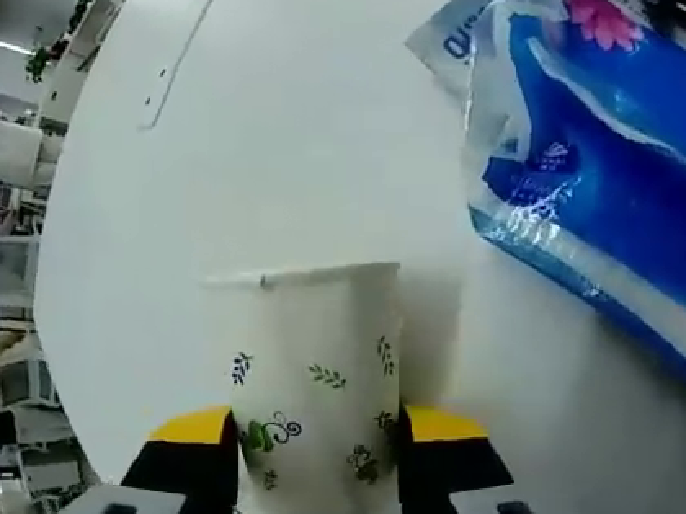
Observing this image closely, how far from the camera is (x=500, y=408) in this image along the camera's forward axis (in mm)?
106

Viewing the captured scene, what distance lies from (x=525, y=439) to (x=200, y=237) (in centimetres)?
20.5

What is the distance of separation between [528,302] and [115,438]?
38.1cm

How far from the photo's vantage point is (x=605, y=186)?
3.02 inches

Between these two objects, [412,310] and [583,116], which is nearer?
[583,116]

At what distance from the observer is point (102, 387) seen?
0.285 metres

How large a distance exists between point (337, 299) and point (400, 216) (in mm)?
57

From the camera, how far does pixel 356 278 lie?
9.6cm

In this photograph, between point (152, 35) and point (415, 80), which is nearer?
point (415, 80)

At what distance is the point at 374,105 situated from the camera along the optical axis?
0.148 m

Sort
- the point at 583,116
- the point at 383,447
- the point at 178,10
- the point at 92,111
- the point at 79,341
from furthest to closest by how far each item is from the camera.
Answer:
the point at 92,111 → the point at 79,341 → the point at 178,10 → the point at 383,447 → the point at 583,116

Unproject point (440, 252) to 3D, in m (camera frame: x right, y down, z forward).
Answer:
(0.037, -0.002, 0.126)

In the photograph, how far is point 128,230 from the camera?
0.885 feet

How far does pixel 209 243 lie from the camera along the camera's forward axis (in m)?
0.198

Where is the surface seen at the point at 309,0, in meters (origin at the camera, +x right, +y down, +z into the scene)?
(-0.019, -0.171, 0.182)

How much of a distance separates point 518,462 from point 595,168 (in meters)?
0.102

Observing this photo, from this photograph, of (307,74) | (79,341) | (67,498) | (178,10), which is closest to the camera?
(307,74)

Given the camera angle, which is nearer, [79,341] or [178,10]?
[178,10]

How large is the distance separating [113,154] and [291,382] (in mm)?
383

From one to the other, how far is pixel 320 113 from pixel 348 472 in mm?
157

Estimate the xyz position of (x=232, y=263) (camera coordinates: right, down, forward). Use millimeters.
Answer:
(-61, 4, 185)

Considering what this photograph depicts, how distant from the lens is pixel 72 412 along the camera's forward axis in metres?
0.360

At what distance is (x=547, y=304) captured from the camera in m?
0.103
